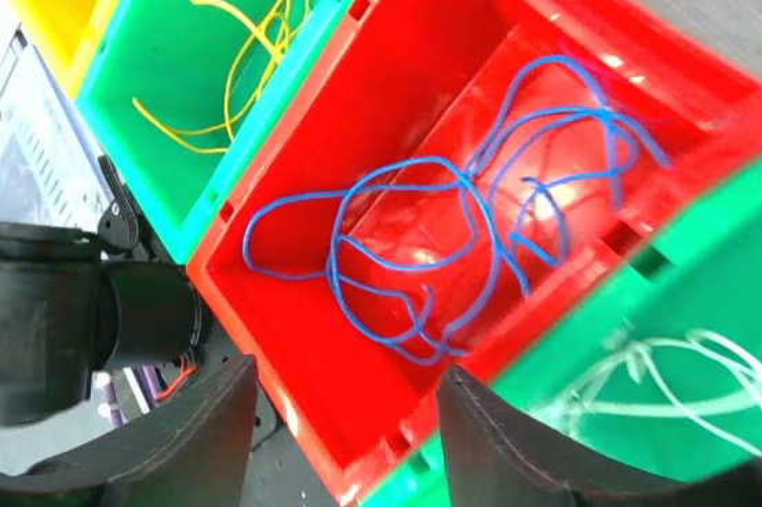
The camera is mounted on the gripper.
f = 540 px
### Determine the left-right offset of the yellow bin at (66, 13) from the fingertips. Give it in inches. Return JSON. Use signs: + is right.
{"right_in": -6}

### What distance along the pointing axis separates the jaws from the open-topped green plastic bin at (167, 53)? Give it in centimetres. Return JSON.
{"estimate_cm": 19}

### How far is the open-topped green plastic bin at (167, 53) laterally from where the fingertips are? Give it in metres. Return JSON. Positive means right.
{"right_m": -0.09}

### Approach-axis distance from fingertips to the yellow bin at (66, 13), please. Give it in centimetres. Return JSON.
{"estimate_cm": 24}

